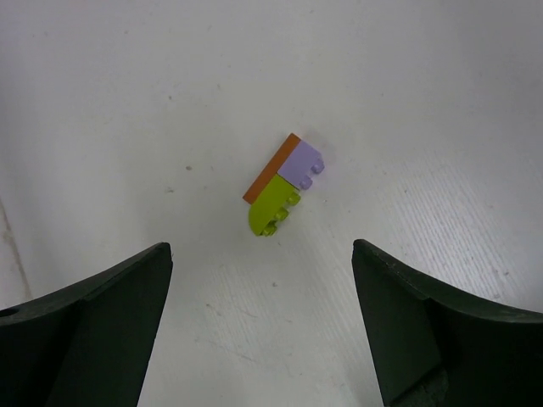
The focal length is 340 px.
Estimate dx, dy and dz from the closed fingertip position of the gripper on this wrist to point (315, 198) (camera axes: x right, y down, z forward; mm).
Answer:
(40, -25, 132)

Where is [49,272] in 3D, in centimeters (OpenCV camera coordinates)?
(-22.5, 6.7, 33.4)

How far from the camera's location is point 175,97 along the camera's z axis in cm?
31.2

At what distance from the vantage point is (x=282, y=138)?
11.39 inches

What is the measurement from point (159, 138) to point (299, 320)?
0.207m

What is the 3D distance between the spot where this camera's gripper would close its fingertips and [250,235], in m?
0.143

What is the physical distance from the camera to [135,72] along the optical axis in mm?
323

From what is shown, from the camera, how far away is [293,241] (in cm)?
28.3

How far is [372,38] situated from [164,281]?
253 millimetres

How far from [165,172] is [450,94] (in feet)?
0.827

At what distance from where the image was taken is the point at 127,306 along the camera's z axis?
0.344 feet

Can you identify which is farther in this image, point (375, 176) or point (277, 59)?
point (277, 59)

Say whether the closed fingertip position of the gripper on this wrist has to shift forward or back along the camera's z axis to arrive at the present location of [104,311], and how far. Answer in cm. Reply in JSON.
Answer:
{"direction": "back", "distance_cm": 5.8}

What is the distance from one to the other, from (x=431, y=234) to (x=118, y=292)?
0.235 metres

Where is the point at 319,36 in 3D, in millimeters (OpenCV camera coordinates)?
(40, -145, 286)

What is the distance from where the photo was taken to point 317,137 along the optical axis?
0.283 meters

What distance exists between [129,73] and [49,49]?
10.1 centimetres

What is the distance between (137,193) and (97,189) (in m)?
0.045

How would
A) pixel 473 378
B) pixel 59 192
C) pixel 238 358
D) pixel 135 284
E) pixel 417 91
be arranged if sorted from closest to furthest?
pixel 473 378 < pixel 135 284 < pixel 417 91 < pixel 238 358 < pixel 59 192

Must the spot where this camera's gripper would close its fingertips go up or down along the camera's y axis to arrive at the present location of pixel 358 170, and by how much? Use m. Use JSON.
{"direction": "up", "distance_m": 0.049}

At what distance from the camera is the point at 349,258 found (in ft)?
0.897

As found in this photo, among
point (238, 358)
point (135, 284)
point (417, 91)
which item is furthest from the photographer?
point (238, 358)

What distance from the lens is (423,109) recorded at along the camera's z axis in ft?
0.873

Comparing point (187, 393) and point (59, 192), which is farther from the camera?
point (59, 192)

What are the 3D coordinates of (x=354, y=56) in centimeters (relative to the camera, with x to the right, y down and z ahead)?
(6.8, -12.5, 27.9)

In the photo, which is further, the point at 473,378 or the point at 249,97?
the point at 249,97

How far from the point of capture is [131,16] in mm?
326
